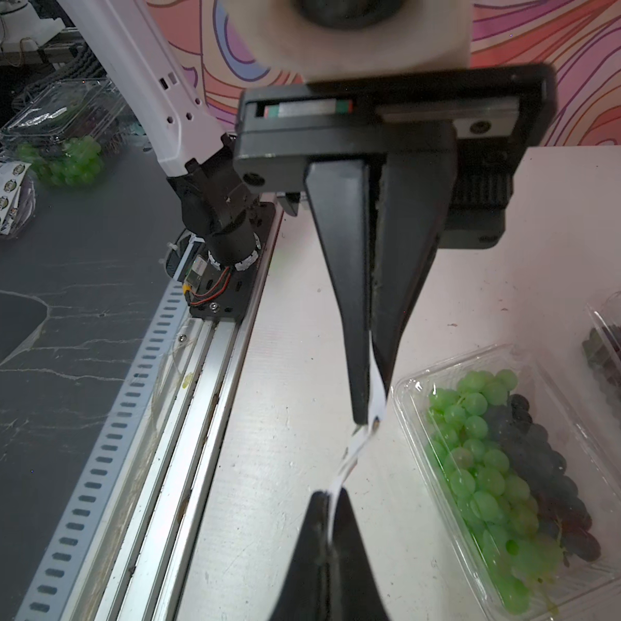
Tell me whether the curled white sticker sheet near (379, 399) is left or right of the end effector.
right
At what distance from the camera does the curled white sticker sheet near (379, 399) appear in mm? Roughly is fine. Number only.
118
